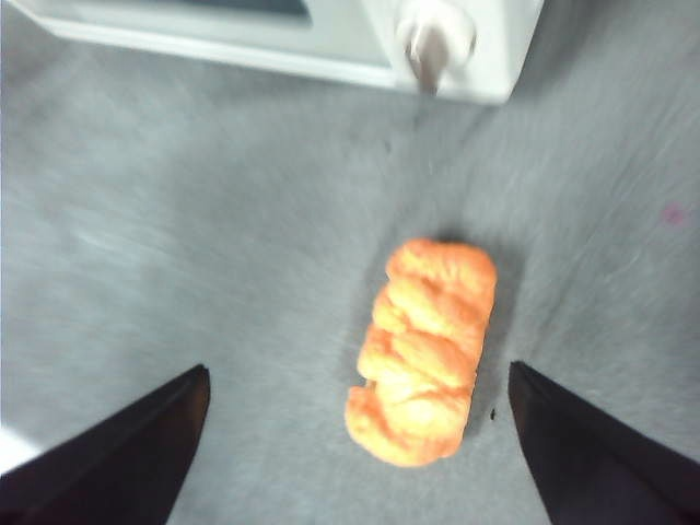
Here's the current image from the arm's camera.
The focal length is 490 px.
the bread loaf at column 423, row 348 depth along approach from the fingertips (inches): 3.6
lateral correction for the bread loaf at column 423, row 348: right
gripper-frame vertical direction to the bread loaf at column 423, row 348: down
